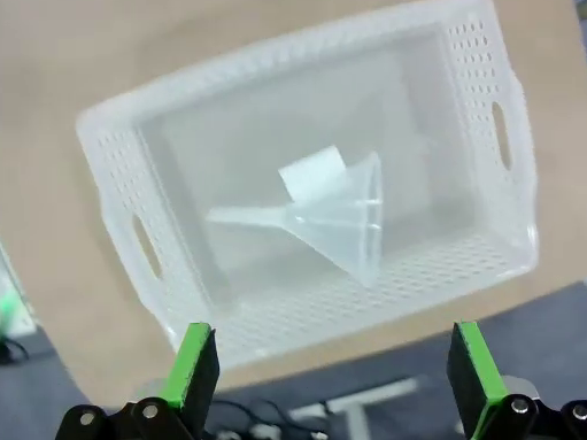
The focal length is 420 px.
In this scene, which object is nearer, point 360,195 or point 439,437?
point 360,195

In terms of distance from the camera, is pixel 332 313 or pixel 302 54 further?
pixel 332 313

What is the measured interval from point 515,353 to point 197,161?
5.336 ft

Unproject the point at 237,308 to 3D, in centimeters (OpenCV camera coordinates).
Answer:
(-5.1, 7.9, 36.4)

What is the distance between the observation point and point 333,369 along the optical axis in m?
1.45

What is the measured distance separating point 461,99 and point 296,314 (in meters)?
0.22

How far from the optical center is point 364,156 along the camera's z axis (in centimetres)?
33.0

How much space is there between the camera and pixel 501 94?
25.7cm

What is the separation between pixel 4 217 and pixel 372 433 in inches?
63.54

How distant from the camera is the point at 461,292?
0.29m

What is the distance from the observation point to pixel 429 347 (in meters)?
1.44

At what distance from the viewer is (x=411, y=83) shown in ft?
1.02

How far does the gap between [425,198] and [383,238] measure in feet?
0.17

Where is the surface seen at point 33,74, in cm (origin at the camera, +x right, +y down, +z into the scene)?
(-22.8, -12.8, 29.9)

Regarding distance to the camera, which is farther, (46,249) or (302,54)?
(46,249)

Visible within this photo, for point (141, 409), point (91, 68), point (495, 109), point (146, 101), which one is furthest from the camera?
point (91, 68)

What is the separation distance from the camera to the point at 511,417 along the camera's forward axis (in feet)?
0.27

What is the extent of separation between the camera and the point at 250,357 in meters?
0.30

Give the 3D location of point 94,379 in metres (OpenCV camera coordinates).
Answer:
(-0.217, 0.170, 0.391)

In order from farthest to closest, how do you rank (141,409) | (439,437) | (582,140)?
(439,437) > (582,140) > (141,409)

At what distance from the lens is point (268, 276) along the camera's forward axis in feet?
1.18

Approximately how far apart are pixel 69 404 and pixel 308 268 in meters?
1.68

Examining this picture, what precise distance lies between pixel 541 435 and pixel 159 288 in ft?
0.87
